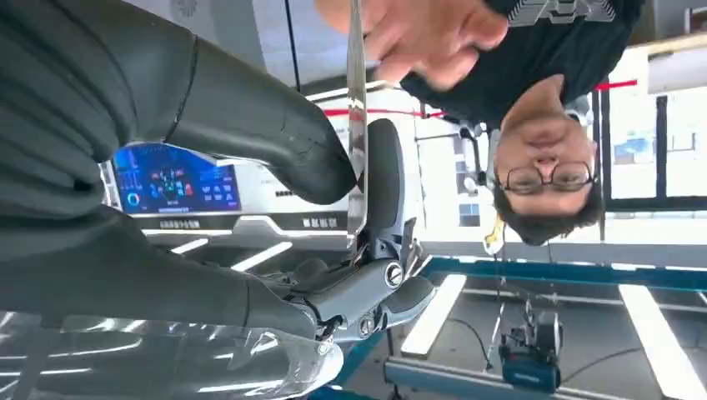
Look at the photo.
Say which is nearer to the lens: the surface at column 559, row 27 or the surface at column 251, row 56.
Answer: the surface at column 559, row 27
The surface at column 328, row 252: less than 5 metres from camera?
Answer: no
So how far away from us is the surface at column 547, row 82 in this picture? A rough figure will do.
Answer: roughly 0.73 metres
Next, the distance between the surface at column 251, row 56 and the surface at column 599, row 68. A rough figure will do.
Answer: roughly 1.11 metres
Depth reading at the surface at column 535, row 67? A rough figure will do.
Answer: roughly 0.72 metres
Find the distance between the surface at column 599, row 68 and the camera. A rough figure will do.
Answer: roughly 0.75 metres
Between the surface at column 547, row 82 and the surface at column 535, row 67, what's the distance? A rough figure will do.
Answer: roughly 0.04 metres
